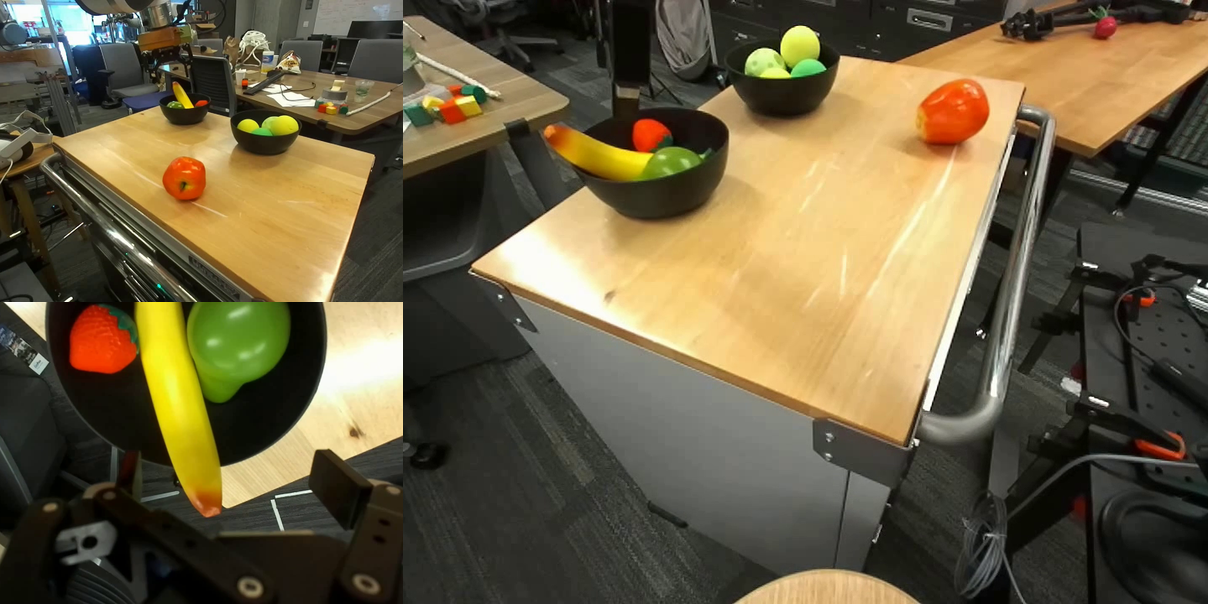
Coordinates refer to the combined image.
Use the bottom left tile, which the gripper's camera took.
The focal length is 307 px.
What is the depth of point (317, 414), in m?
0.274
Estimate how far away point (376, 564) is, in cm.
7.5
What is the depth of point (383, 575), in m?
0.072
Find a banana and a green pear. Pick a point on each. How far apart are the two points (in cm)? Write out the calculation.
Banana: at (175, 394), depth ≈ 21.6 cm
Green pear: at (238, 339), depth ≈ 17.9 cm
Offset across the image ≈ 4.5 cm
Depth offset = 21.6 - 17.9 = 3.7 cm
Distance = sqrt(offset across the image^2 + depth offset^2) = sqrt(4.5^2 + 3.7^2) = 5.8 cm
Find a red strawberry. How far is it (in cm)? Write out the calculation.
Location: (95, 344)
Opposite edges: (69, 338), (137, 340)
Size in the image = sqrt((137 - 69)^2 + (340 - 338)^2) = 68 px
Real size ≈ 4.3 cm
Distance from the camera = focal length * real size / size in the image = 307 * 4.3 / 68 = 19.4 cm
